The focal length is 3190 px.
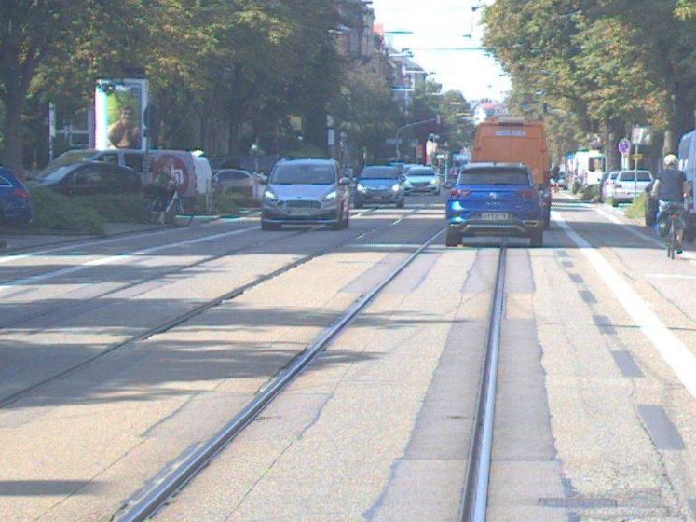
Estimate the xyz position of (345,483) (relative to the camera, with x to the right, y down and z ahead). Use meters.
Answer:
(-0.01, 1.09, 15.81)

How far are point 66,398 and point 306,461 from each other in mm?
4551

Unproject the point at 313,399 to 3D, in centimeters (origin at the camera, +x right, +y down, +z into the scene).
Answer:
(-23, 92, 2162)

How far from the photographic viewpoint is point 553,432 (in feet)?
61.9

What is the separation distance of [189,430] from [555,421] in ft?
7.68

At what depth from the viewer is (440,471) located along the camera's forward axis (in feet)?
53.9

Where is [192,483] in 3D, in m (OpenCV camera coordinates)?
(-0.76, 1.08, 15.76)

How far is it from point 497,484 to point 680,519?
184cm

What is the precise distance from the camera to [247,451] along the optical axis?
17903 millimetres

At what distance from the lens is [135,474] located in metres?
16.1

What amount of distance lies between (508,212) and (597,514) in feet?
140

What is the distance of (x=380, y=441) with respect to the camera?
18151 mm

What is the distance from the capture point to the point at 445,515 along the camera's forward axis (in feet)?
47.1

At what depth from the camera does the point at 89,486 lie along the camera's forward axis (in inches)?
610

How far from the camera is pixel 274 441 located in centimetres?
1828

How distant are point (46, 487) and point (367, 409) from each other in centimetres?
530

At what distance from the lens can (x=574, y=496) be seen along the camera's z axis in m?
15.2
